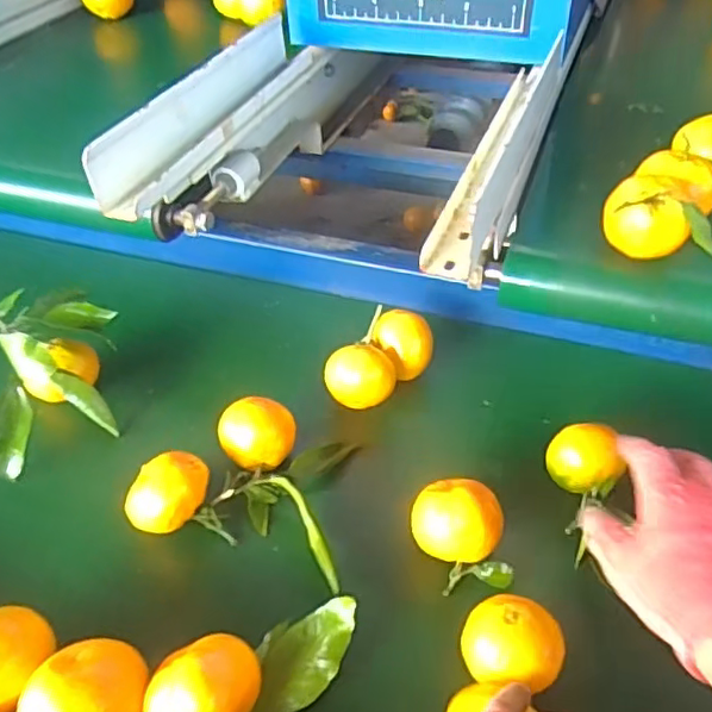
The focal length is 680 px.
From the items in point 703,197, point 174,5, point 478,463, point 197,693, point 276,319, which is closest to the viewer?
point 197,693

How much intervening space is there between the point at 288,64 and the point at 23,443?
46.1 centimetres

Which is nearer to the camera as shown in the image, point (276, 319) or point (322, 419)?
point (322, 419)

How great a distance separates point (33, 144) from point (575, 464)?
0.89 meters

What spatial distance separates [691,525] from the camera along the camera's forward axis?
14.73 inches

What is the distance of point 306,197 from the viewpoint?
162.6cm

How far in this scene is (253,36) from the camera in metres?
0.69

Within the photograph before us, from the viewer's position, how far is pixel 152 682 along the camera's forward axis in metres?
0.41

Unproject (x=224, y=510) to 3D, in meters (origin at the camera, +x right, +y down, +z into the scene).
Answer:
(-0.104, 0.122, 0.541)

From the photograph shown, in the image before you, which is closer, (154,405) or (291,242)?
(154,405)

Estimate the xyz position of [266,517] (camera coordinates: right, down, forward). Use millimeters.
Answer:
(-72, 129, 545)

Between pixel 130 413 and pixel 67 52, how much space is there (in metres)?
0.62

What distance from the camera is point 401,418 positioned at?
62.5cm

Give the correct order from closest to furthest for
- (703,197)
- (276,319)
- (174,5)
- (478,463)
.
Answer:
(703,197), (478,463), (276,319), (174,5)

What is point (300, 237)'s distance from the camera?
2.457 ft

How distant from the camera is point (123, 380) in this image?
647 mm

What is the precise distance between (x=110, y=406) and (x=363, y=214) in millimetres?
1098

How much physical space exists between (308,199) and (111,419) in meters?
1.10

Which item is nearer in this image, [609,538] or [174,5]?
[609,538]

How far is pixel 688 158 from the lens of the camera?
1.735ft

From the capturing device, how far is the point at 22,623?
1.418 feet

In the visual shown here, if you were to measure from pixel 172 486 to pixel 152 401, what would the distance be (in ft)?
0.48

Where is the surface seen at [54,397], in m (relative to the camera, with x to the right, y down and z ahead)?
(-0.270, 0.037, 0.613)
